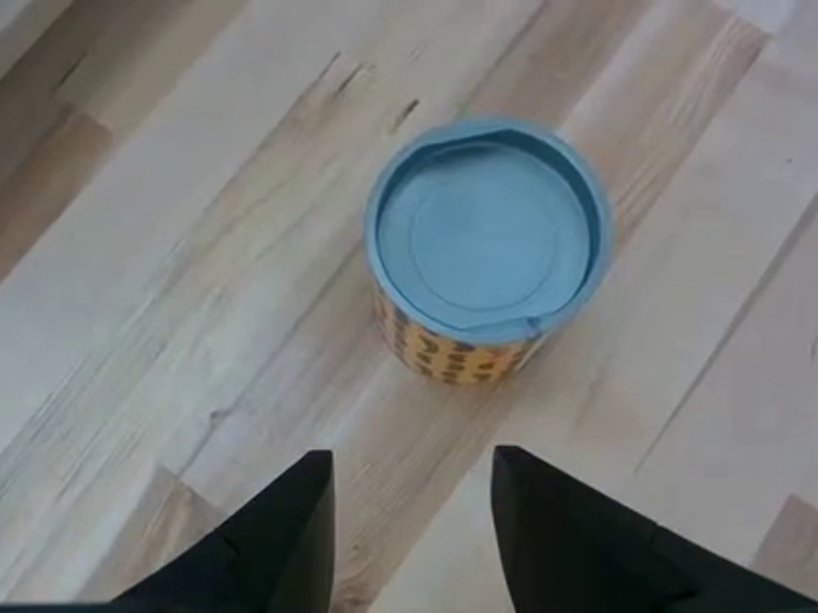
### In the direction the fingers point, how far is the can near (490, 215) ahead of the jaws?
Approx. 86mm.

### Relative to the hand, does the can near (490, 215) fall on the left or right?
Right.

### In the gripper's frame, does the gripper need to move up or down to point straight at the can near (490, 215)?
Up.

